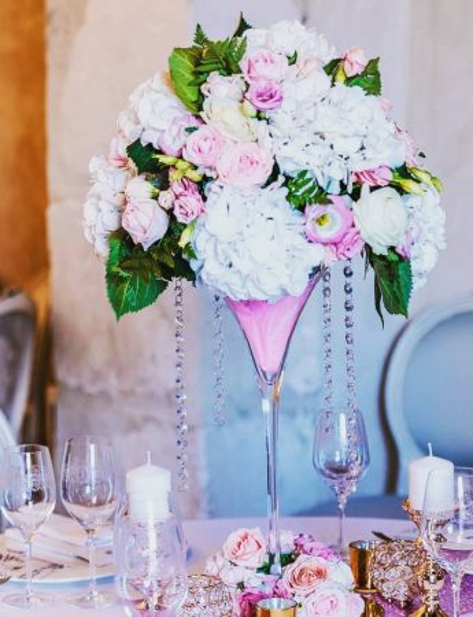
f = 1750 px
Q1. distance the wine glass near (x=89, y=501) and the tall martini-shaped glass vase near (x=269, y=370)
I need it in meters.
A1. 0.29

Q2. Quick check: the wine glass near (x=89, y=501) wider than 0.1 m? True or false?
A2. false

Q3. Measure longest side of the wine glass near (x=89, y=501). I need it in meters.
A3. 0.22

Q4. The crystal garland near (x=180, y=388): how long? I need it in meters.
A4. 0.27

